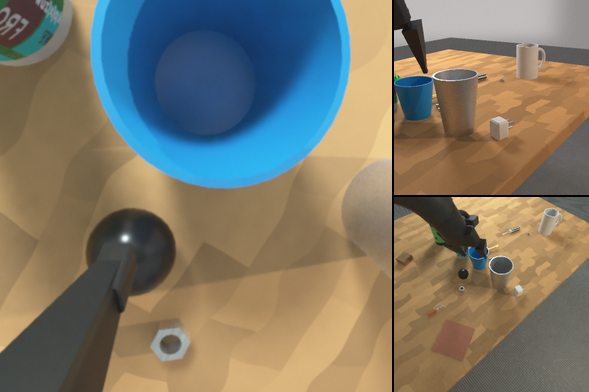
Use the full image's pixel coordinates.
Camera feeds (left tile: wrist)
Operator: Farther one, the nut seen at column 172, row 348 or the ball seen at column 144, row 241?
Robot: the nut
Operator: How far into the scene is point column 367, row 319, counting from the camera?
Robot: about 22.4 centimeters
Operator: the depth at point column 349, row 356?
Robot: about 22.9 centimeters
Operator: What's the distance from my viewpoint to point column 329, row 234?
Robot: about 21.2 centimeters
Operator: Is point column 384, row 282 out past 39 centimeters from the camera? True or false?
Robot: false
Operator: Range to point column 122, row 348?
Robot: about 21.7 centimeters
